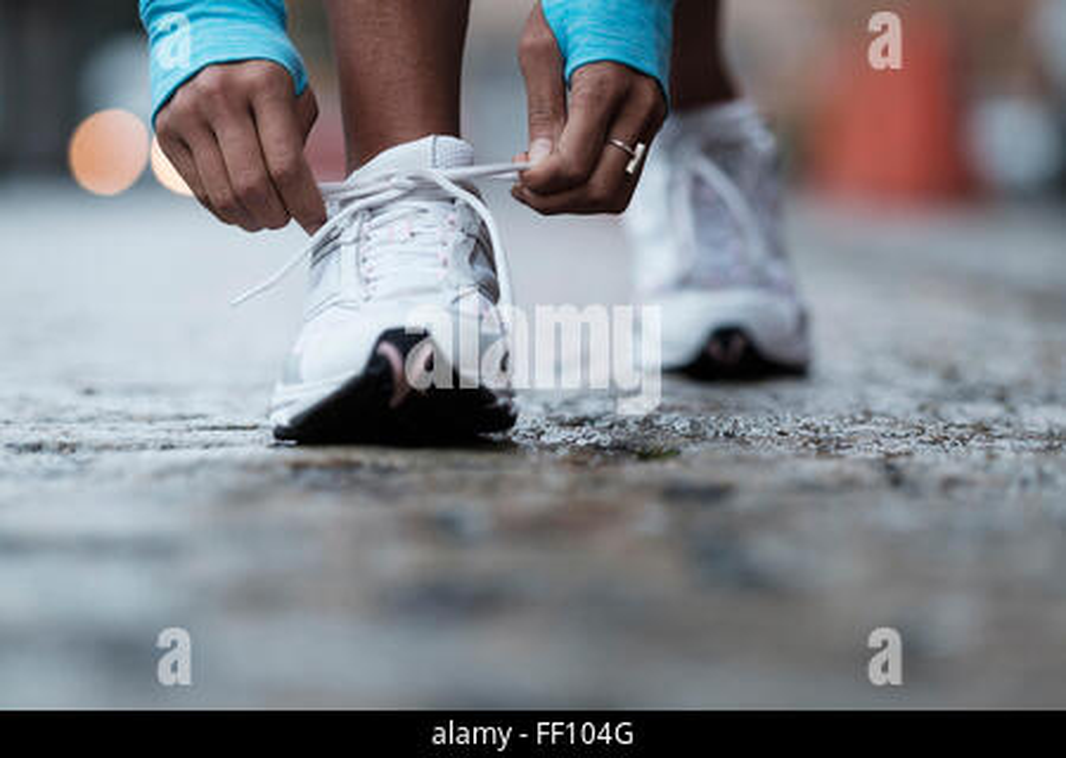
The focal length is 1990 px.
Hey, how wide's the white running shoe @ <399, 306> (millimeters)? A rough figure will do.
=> ~107mm.
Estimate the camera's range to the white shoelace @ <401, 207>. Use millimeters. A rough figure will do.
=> ~874mm.
